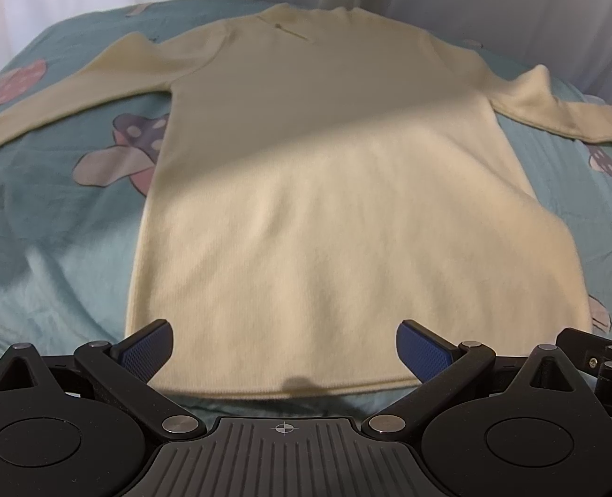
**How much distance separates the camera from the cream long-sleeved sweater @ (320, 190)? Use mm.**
278

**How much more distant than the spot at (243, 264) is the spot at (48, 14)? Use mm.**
240

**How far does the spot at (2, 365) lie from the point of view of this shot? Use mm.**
65

